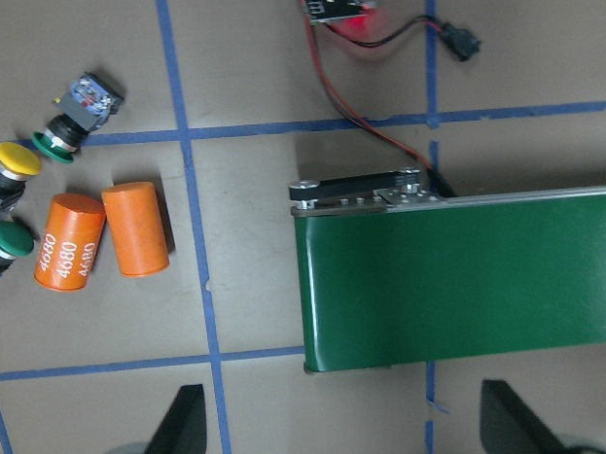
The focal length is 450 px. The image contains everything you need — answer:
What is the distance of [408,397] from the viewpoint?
1.728 ft

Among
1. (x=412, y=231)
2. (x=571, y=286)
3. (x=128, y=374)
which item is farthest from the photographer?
(x=128, y=374)

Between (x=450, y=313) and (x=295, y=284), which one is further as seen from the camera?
(x=295, y=284)

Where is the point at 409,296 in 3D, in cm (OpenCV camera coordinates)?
(9.6, 6.3, 40.8)

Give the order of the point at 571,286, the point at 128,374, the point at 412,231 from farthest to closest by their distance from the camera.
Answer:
the point at 128,374, the point at 571,286, the point at 412,231

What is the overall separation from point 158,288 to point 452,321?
295mm

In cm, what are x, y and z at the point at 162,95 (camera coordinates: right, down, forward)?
(-12.9, -12.1, 41.8)

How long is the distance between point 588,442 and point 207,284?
521 millimetres

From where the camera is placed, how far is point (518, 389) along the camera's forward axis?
537 millimetres

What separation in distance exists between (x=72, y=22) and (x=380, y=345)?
40.0 centimetres

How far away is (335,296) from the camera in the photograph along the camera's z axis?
40.3cm

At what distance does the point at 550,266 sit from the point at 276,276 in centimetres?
26.1

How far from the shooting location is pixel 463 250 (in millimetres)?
400

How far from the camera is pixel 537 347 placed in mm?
434

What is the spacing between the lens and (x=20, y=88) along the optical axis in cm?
40.9

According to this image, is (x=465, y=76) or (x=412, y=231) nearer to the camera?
(x=412, y=231)

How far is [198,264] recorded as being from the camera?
46.5 cm

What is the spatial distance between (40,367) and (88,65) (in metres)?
0.319

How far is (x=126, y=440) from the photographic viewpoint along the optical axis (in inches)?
20.25

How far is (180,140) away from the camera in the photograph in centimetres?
43.0

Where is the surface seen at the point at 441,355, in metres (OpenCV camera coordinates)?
(0.131, 0.122, 0.428)

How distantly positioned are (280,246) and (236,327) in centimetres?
10.3

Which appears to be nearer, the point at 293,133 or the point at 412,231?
the point at 412,231
